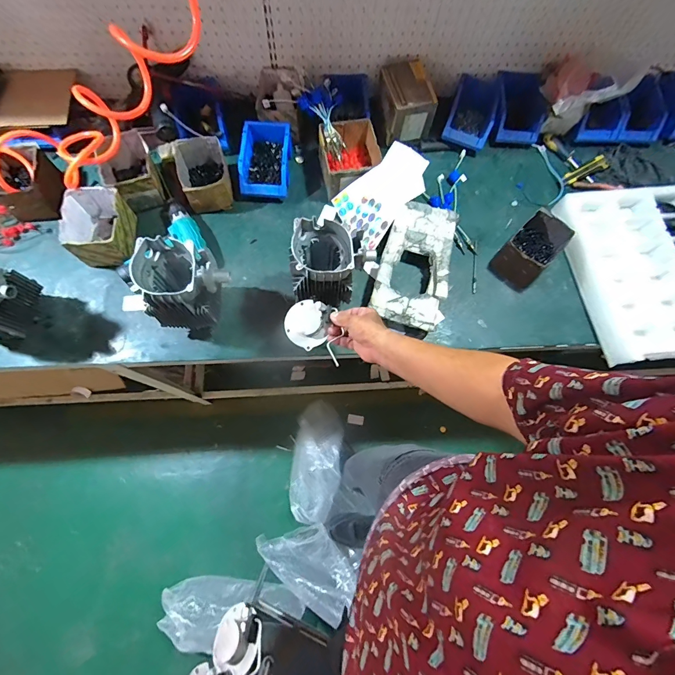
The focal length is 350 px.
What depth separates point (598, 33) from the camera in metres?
0.87

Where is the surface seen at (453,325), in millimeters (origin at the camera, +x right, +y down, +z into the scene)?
(279, -29, 845)

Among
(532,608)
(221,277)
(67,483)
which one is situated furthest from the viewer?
(67,483)

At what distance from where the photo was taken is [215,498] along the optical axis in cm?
138.1

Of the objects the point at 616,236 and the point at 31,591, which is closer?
the point at 616,236

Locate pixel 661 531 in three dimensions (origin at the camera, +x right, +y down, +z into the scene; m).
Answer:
(0.154, 0.092, 0.168)

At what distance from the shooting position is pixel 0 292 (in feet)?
2.09

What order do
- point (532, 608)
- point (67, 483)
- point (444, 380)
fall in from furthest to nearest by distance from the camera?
point (67, 483) → point (444, 380) → point (532, 608)

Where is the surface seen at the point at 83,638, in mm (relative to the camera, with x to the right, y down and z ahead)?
(-846, 1000, 1172)

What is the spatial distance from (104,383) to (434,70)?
58.50 inches

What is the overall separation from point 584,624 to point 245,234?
0.90 m

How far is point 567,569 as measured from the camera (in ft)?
0.62

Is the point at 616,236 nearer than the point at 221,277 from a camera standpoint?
No

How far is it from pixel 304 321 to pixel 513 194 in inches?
27.42

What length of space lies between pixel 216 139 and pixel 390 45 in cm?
49.3

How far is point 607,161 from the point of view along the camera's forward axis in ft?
3.24

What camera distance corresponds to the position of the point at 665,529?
167 millimetres

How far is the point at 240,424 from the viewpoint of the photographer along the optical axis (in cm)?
141.1

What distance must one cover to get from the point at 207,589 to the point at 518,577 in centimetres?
133.0

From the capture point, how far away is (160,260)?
2.212 ft

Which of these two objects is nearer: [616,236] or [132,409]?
[616,236]

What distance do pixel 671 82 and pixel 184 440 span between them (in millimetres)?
1972

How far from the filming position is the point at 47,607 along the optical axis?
120.6 cm
